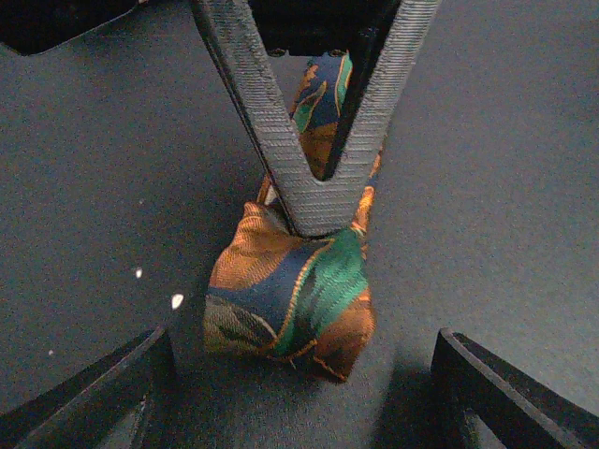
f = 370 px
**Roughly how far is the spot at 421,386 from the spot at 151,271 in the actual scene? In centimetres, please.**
9 centimetres

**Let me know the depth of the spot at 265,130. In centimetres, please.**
9 centimetres

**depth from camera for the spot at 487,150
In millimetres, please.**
155 millimetres

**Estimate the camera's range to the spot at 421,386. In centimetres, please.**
10 centimetres

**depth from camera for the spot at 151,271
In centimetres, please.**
12 centimetres

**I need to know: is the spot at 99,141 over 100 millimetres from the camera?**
Yes

